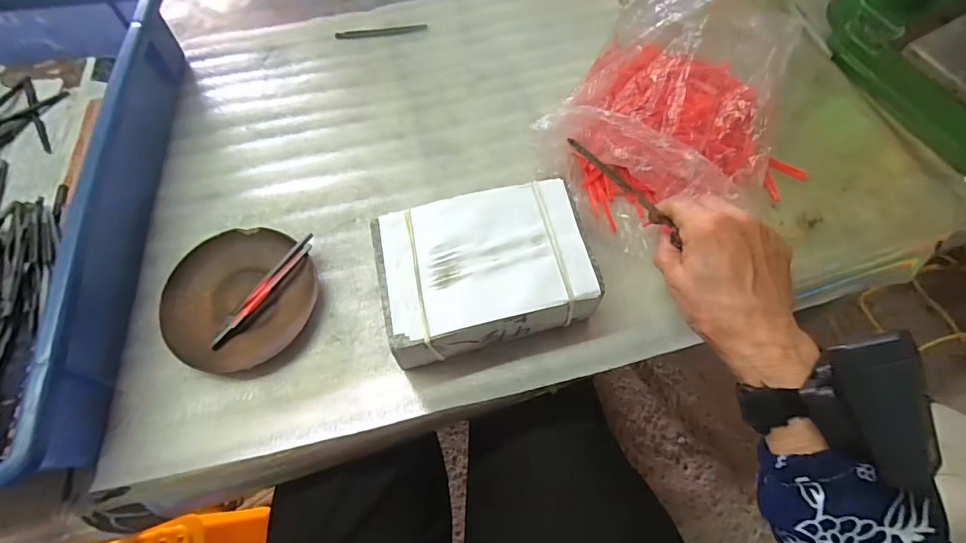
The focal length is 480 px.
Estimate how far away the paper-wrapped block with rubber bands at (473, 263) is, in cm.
34.9
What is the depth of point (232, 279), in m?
0.36
